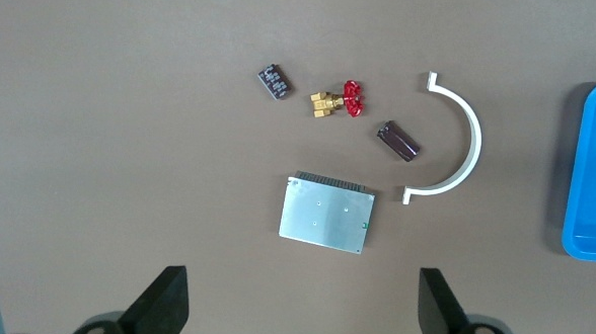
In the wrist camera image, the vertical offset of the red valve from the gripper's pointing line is 9.0cm up.
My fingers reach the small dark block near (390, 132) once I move 10.1cm right, 3.9cm up and 40.8cm forward.
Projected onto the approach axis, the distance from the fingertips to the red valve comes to 38.8cm.
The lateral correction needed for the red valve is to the right.
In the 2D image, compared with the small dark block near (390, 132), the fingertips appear lower.
